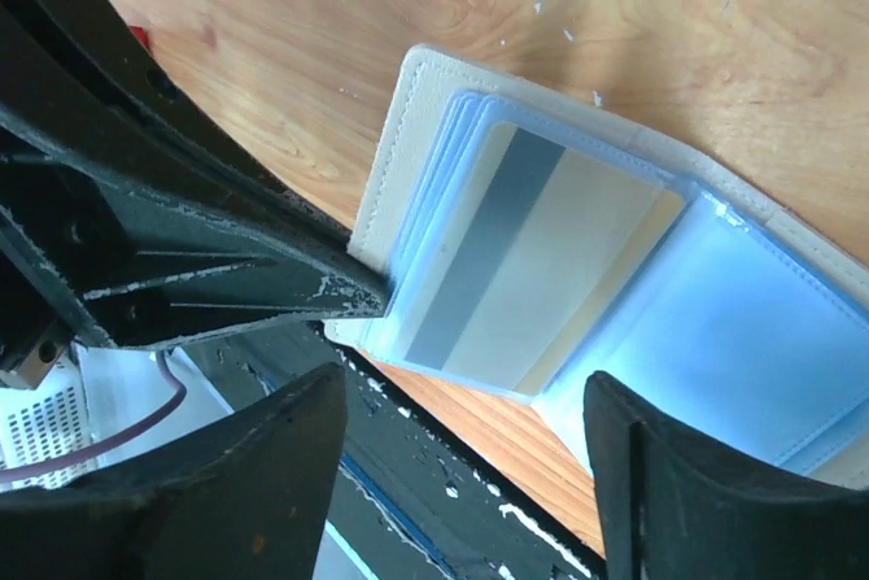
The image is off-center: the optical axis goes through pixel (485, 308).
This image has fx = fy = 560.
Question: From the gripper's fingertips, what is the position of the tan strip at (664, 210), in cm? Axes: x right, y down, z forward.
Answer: [5.4, -4.4, 0.0]

